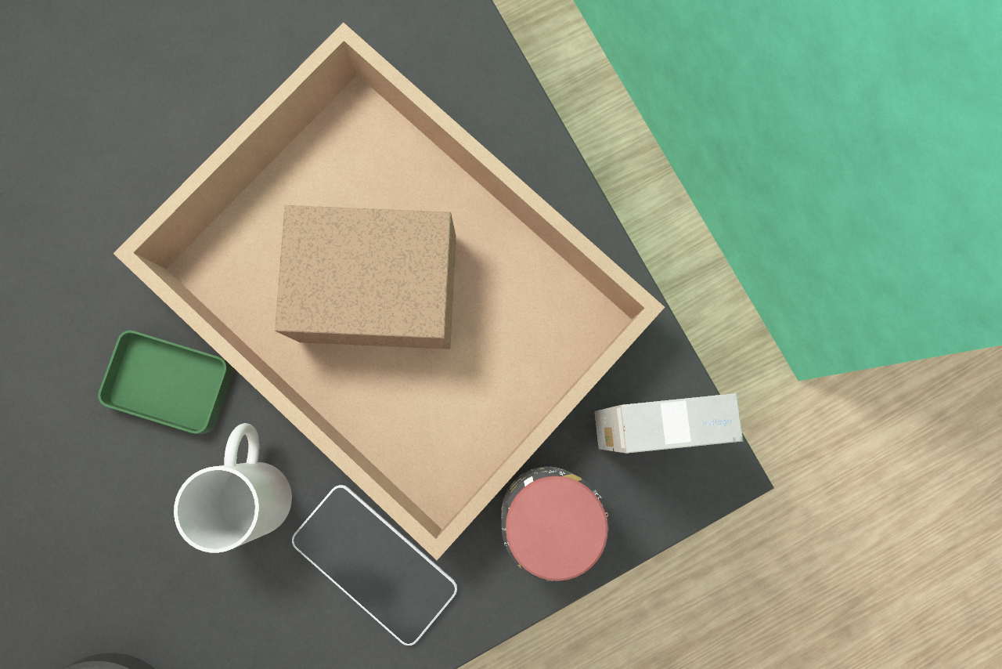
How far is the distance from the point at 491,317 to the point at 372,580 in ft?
0.901

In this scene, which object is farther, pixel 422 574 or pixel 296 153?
pixel 296 153

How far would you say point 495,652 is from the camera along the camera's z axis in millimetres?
1448

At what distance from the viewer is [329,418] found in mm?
778

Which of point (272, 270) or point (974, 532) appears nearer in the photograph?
point (272, 270)

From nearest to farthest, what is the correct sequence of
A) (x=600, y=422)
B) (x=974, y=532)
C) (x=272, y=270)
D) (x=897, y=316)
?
1. (x=600, y=422)
2. (x=272, y=270)
3. (x=897, y=316)
4. (x=974, y=532)

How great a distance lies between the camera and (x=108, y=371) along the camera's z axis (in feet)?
2.508

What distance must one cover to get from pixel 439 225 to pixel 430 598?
1.138 ft

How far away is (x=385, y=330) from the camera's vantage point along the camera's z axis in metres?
0.698

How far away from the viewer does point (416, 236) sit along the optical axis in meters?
0.708

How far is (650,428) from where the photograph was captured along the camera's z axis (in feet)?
1.998

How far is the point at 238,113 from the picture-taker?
819 mm

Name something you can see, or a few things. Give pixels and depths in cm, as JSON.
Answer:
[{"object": "tray", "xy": [165, 382], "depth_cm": 78.2}, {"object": "jar", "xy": [553, 524], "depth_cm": 64.7}]

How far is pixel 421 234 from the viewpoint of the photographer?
0.709 metres

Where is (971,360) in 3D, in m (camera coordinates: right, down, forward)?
(0.890, 0.050, 1.515)

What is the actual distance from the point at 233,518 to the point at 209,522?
0.141 feet

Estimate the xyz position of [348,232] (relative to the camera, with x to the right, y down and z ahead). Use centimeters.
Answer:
(-13.5, -9.0, 70.9)

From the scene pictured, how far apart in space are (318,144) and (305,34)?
0.394ft
